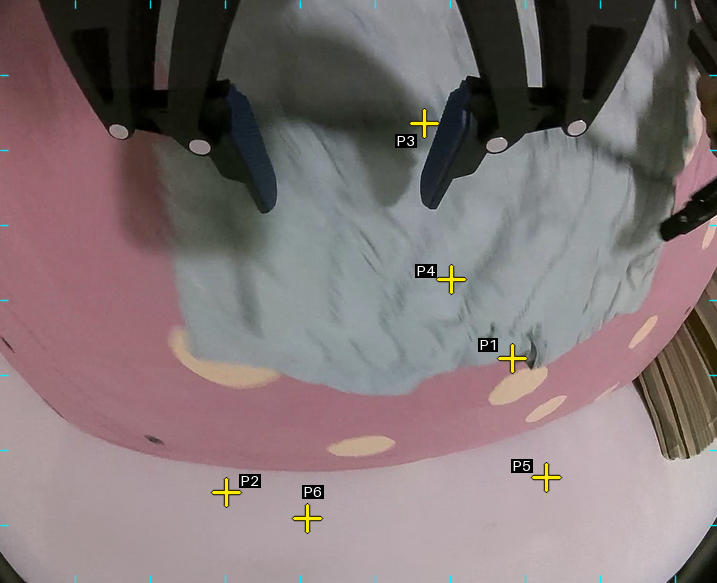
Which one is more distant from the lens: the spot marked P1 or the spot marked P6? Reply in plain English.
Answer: Out of the spot marked P1 and the spot marked P6, the one further from the camera is the spot marked P6.
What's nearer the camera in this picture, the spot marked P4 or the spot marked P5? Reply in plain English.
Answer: Depth-wise, of the spot marked P4 and the spot marked P5, the nearer is the spot marked P4.
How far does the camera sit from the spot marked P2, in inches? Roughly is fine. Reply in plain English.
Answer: The spot marked P2 is at a depth of 19 inches.
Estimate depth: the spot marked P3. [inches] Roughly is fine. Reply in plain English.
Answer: The spot marked P3 has a depth from the camera of 5 inches.
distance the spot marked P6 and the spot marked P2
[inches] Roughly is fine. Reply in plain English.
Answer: Between the spot marked P6 and the spot marked P2, the distance is 7 inches.
